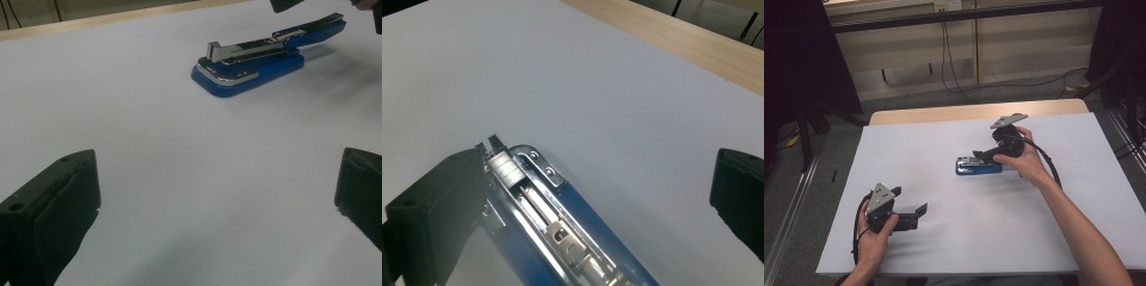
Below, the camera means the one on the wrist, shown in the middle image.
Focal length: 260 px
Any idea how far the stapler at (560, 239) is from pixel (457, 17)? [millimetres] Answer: 336 millimetres
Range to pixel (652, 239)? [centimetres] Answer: 15.2 centimetres
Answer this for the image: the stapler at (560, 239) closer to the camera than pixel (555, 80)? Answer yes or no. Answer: yes
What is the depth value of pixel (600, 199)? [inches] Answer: 6.7 inches
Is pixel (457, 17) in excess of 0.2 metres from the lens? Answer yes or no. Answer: yes
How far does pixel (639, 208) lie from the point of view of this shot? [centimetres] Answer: 16.4 centimetres
